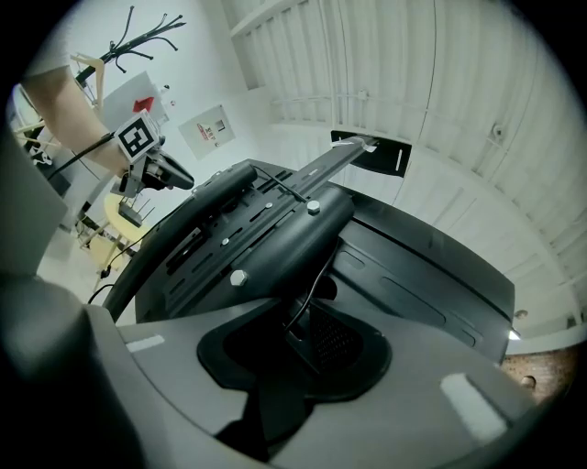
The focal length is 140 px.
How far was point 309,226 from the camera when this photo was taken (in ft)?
0.405

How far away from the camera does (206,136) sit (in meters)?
1.281

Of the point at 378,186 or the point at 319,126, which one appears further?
the point at 378,186

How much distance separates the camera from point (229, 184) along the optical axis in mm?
243

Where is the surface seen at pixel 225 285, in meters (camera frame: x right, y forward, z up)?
(-0.065, 0.114, -0.048)

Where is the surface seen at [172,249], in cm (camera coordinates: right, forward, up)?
(-23.2, 21.0, -3.2)

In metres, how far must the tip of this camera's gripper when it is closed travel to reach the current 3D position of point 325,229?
0.069

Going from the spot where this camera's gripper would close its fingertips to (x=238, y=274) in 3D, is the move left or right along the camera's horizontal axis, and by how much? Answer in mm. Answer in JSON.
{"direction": "left", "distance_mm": 42}

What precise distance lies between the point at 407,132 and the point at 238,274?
1570 mm

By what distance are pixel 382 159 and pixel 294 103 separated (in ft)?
5.946

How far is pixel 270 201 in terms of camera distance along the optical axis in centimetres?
22.7

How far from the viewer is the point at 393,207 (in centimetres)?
29.9

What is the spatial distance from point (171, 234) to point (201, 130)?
69.71 inches

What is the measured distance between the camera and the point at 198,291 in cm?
15.5

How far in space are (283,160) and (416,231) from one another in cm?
267.6

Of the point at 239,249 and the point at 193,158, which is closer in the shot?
the point at 239,249

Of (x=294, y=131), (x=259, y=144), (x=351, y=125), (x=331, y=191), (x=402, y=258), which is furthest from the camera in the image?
(x=259, y=144)

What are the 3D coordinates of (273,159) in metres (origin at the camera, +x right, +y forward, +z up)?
(-0.390, 2.269, 1.298)

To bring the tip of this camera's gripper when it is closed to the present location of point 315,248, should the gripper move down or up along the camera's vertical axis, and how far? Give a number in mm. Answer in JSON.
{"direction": "up", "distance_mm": 38}

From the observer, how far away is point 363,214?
283 mm

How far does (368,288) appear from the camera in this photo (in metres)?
0.122

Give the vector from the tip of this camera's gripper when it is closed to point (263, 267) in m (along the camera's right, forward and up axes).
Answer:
(-0.019, 0.001, 0.026)

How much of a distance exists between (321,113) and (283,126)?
561 mm

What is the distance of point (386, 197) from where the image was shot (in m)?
1.512

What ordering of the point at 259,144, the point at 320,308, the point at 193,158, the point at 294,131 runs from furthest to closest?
the point at 259,144 → the point at 294,131 → the point at 193,158 → the point at 320,308

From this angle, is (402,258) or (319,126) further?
(319,126)

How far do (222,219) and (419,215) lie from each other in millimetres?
1919
